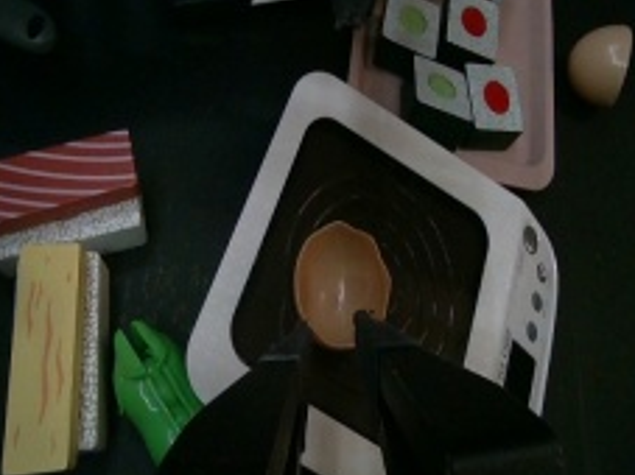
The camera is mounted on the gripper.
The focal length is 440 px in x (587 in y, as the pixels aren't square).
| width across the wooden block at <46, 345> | 3 cm. |
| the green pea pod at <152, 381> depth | 19 cm. |
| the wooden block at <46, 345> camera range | 18 cm. |
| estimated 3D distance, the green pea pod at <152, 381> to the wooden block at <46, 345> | 4 cm. |
